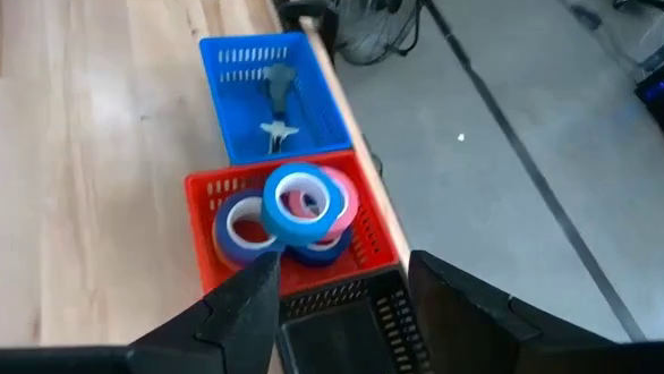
Suppose the photo fades out column by column, beginning on the right. Is the red basket at (x=201, y=192) gone before the middle of the picture? no
Would the test x > width / 2 evaluate to true for the red basket at (x=201, y=192)? no
